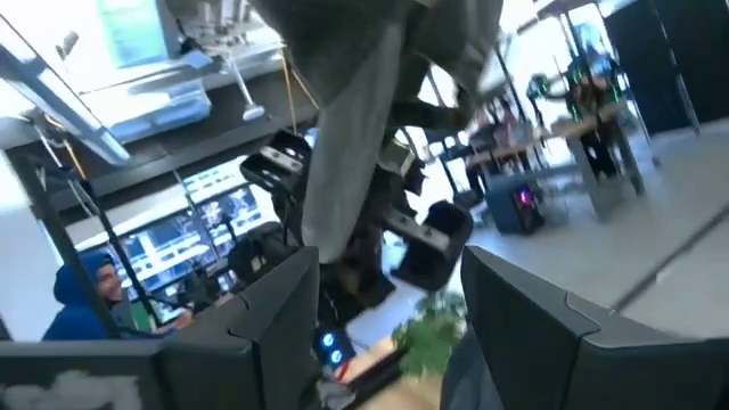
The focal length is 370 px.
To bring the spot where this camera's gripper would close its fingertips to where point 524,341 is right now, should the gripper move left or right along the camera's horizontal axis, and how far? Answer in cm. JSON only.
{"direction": "right", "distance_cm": 2.2}

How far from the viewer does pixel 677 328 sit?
1755 mm

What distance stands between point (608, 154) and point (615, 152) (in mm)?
75

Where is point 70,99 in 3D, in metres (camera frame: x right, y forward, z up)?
(-1.830, 2.286, 0.648)

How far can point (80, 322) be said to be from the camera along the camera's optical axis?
174.2 cm

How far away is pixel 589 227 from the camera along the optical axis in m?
3.234

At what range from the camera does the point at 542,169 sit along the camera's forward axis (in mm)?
3566

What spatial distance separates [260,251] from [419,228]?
32.1cm

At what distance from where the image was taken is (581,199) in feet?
12.308

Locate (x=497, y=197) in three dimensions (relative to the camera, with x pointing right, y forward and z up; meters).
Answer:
(1.382, 3.818, 0.061)

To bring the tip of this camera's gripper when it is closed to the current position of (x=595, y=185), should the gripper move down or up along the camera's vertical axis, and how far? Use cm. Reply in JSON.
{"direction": "up", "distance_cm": 18.3}

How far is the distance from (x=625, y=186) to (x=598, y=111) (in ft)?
2.533

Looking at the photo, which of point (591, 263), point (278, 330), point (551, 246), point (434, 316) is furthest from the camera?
point (551, 246)

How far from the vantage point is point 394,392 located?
730 mm

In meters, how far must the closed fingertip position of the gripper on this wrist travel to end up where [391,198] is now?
0.156

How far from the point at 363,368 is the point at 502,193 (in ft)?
10.674

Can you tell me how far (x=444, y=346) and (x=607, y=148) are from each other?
3431 millimetres

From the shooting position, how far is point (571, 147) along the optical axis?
3.278 meters

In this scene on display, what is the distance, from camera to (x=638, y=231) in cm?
279.4

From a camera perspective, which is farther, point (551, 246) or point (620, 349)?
point (551, 246)

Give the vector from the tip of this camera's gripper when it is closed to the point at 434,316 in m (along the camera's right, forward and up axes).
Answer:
(0.131, 0.627, -0.205)

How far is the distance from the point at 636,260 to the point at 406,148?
2.812 meters

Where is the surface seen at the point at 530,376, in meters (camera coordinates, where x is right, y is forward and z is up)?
(0.033, 0.072, -0.034)

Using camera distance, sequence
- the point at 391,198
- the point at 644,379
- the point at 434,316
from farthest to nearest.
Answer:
1. the point at 434,316
2. the point at 391,198
3. the point at 644,379

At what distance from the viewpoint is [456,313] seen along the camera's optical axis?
735 millimetres

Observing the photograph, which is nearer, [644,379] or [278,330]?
[644,379]

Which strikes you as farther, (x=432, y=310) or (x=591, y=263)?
(x=591, y=263)
